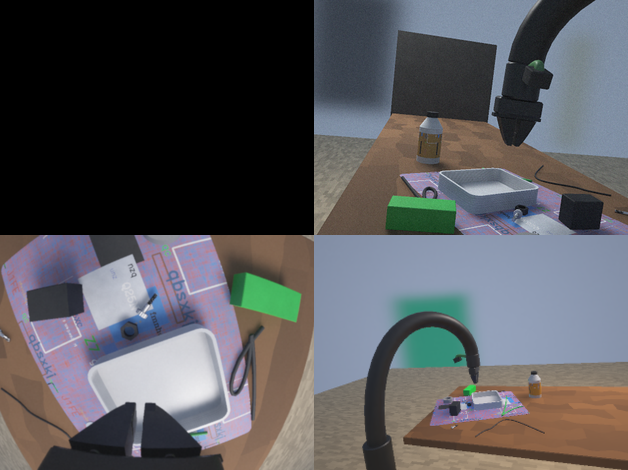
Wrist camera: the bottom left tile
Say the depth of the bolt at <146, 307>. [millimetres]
Around 195 millimetres.
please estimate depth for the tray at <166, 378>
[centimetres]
23.2 centimetres from the camera.
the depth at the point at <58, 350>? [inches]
It's 8.6 inches away.
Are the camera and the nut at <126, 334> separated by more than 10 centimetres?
Yes.
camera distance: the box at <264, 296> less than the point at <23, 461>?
Yes.
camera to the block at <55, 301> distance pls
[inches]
Around 6.1 inches.
